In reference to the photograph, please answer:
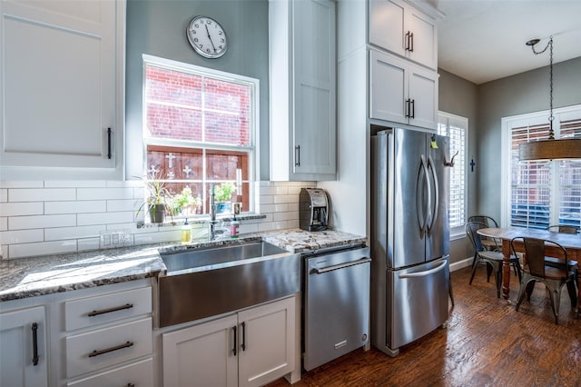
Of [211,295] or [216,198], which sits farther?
[216,198]

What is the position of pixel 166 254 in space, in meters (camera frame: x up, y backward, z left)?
(-0.41, -1.92, 0.83)

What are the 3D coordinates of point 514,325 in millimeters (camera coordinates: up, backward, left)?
(-1249, -2725, -2116)

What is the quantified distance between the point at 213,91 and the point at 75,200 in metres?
1.26

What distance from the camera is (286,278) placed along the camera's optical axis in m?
1.84

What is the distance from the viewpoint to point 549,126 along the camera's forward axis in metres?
4.01

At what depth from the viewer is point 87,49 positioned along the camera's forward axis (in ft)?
5.05

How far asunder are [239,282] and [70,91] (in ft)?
4.43

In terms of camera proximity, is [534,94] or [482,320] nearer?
[482,320]

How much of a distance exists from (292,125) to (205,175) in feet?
2.65

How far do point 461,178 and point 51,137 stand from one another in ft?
16.0

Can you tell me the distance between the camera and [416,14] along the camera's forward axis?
8.39 feet

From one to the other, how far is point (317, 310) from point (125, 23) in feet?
7.27

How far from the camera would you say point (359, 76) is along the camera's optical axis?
7.50ft

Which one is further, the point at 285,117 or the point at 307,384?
the point at 285,117

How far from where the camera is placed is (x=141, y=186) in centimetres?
201

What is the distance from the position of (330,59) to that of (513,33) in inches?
94.6

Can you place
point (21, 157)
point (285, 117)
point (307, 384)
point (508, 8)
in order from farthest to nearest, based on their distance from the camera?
1. point (508, 8)
2. point (285, 117)
3. point (307, 384)
4. point (21, 157)

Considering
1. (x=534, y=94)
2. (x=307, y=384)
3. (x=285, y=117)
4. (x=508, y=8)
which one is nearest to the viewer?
(x=307, y=384)

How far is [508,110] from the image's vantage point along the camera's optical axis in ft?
14.6

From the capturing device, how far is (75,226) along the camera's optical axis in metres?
1.80

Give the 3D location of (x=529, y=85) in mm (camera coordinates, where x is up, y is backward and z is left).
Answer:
(1574, -4215, -3499)

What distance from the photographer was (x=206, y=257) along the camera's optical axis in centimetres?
208
